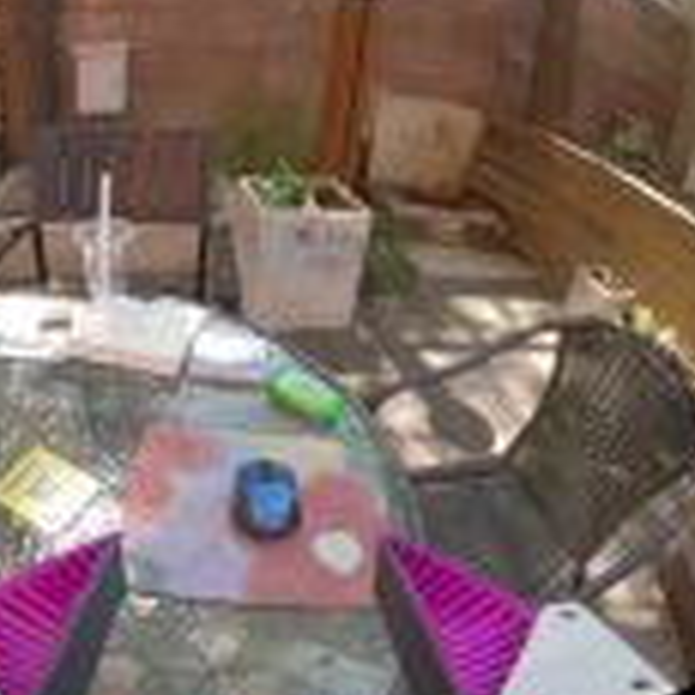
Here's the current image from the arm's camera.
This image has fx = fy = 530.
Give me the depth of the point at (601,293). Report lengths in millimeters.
Somewhere near 2399mm.

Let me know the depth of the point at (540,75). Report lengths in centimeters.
The point at (540,75) sits about 302.9cm away.

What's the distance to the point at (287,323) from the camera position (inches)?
82.0in or so.

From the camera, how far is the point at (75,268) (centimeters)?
About 213.8cm from the camera.

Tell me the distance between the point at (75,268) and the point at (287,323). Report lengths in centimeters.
Estimated: 100.9cm.

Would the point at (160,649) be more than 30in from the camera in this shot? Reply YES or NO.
NO

